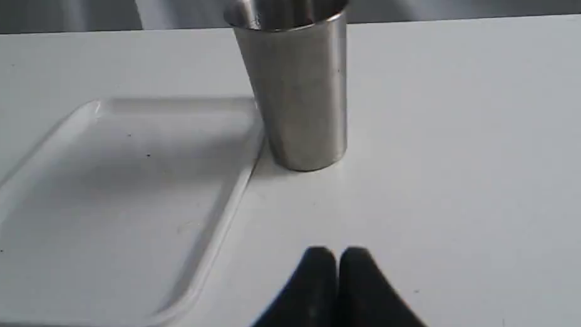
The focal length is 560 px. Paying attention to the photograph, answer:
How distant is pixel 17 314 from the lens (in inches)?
13.76

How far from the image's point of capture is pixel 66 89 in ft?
1.99

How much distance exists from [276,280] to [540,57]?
37.5cm

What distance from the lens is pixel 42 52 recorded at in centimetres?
69.7

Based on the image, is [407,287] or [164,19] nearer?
[407,287]

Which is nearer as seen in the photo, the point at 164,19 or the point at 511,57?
the point at 511,57

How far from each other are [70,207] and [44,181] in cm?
5.0

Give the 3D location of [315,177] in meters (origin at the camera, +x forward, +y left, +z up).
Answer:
(0.430, -0.019, -0.011)

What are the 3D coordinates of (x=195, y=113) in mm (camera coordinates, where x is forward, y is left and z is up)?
(536, 89, 47)

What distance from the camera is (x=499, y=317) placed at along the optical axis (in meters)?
0.30

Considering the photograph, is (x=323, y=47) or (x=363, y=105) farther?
(x=363, y=105)

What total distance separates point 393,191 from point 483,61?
0.23 meters

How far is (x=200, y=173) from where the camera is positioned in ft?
1.49

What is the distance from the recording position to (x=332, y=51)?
0.38 meters

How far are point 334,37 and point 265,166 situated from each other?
0.12m

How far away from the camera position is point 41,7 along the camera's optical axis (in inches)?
41.29

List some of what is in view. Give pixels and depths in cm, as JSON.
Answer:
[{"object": "tray", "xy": [99, 208], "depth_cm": 43.3}, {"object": "steel cup", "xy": [297, 76], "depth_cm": 38.4}]

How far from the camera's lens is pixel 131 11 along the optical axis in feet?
3.36
